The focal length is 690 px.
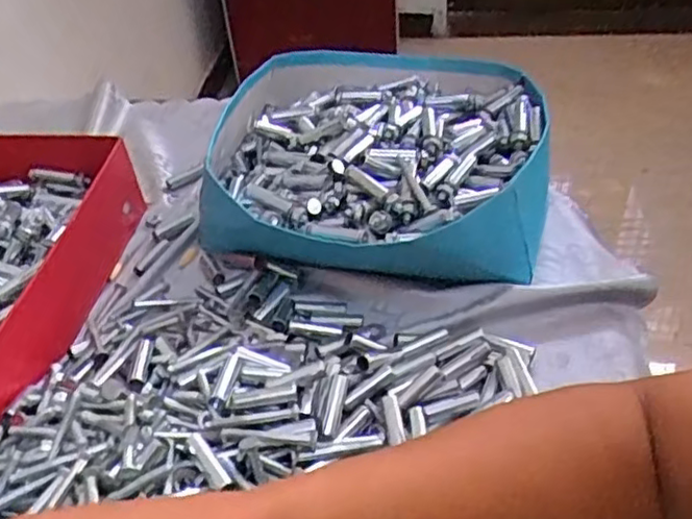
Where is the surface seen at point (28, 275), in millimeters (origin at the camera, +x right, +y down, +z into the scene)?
(-225, 11, 486)

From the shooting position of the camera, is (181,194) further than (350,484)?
Yes

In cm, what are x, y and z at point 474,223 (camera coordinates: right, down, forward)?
(9.1, -2.5, 48.4)

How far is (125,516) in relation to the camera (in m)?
0.25

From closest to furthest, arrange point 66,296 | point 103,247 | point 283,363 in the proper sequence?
1. point 283,363
2. point 66,296
3. point 103,247

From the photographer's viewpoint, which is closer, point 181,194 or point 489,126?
point 489,126

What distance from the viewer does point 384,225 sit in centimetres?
49.8

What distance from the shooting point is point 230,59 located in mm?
2288

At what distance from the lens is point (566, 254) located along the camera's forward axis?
57.9cm

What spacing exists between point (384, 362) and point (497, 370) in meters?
0.08

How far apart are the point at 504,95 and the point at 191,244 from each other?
0.31 meters

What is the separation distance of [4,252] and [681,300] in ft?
4.89

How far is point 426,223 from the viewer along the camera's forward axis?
0.49m

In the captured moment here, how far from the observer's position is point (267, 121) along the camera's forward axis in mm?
587

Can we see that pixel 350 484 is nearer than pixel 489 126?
Yes

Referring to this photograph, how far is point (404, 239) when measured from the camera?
1.589 feet

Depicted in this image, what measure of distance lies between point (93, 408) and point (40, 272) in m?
0.13

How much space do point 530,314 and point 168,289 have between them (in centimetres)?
28.6

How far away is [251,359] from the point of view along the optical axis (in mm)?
450

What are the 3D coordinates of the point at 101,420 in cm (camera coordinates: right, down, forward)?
(-14.5, 9.6, 40.7)

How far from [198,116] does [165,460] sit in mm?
509

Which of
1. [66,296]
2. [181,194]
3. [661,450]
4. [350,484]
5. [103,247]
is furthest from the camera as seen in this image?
[181,194]

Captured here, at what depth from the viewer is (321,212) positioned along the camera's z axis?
1.676 feet
